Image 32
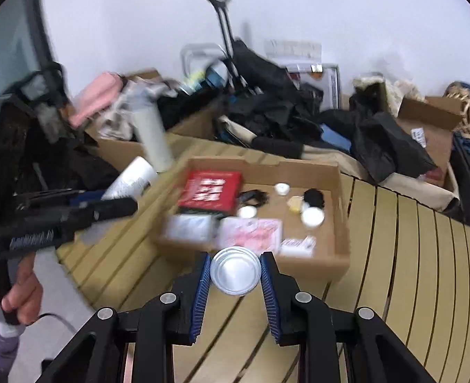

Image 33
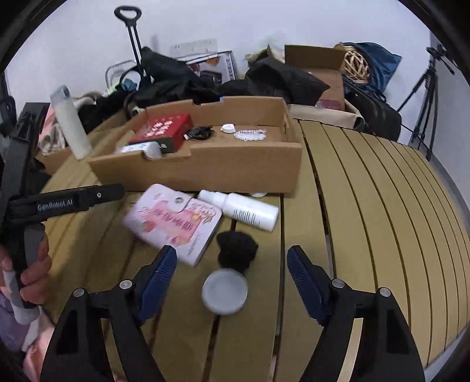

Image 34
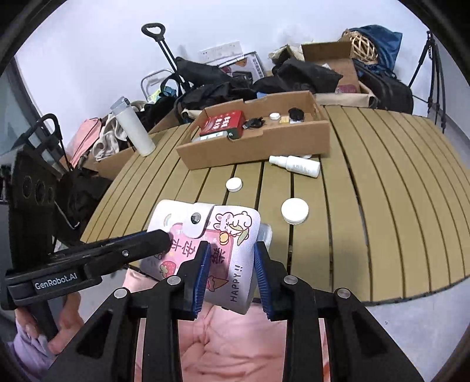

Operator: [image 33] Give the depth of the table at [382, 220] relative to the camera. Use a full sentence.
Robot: In camera coordinates, the table at [382, 220] has a depth of 7.5 in.
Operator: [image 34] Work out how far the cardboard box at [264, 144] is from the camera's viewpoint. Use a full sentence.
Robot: Looking through the camera, the cardboard box at [264, 144] is about 12.6 in away.
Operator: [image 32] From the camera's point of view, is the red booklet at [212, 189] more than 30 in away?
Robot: No.
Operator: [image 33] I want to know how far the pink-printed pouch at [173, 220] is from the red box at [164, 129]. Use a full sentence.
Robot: The actual distance between the pink-printed pouch at [173, 220] and the red box at [164, 129] is close to 8.4 in.
